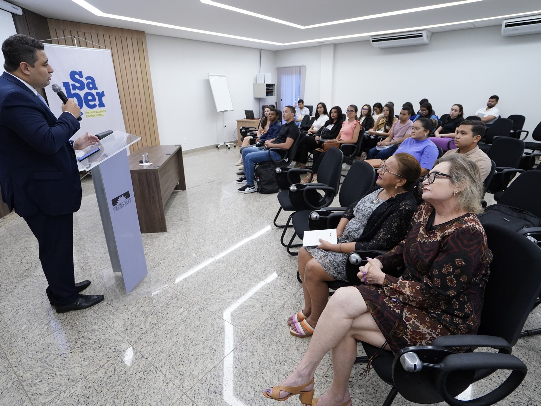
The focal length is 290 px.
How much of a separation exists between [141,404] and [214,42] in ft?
28.1

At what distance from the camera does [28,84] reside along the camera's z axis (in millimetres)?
1700

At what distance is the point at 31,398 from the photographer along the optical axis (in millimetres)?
1474

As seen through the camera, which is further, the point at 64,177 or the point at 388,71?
the point at 388,71

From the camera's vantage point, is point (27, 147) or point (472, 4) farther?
point (472, 4)

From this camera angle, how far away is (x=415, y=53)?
25.7 ft

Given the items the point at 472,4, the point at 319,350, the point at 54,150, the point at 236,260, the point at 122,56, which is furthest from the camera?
the point at 122,56

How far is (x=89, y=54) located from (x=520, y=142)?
663 centimetres

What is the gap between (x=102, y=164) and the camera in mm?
1808

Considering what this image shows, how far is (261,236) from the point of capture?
3229 mm

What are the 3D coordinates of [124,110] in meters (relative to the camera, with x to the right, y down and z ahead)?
(-3.22, -2.05, 6.26)

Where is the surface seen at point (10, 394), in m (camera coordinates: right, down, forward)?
(-1.39, 1.02, 1.49)

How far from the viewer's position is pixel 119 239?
6.78 feet

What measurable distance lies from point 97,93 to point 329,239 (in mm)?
5412

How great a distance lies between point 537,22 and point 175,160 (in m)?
7.46

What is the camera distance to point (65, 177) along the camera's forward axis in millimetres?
1794

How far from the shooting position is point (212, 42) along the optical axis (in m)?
7.89

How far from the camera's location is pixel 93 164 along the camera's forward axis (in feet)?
5.55

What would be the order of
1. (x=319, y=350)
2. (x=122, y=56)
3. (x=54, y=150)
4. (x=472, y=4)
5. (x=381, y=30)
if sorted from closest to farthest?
1. (x=319, y=350)
2. (x=54, y=150)
3. (x=472, y=4)
4. (x=122, y=56)
5. (x=381, y=30)

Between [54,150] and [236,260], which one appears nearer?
[54,150]

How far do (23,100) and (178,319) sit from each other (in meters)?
1.64

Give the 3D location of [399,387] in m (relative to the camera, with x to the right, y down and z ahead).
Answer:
(0.48, 0.69, 1.10)

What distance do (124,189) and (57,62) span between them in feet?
13.5
